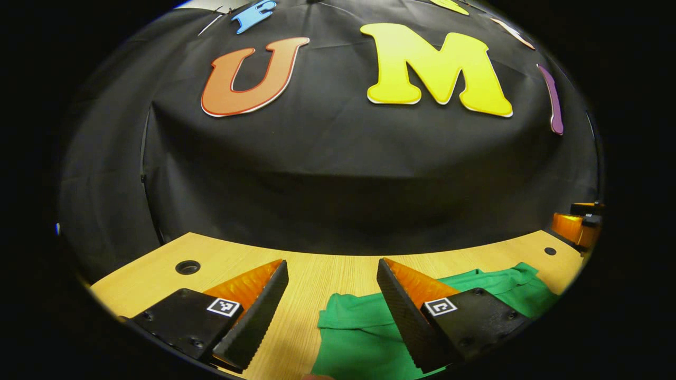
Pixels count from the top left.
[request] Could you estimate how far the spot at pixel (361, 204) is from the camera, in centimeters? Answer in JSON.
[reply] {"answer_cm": 35.7}
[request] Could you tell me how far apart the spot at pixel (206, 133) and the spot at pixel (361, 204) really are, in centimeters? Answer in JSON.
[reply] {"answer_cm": 42.1}
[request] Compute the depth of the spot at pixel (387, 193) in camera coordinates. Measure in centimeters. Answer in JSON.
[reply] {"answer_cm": 34.4}
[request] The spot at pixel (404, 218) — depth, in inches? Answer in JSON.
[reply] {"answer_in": 14.3}
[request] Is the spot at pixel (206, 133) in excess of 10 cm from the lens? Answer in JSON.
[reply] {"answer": true}
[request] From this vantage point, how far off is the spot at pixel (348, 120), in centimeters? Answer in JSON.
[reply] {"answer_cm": 30.3}
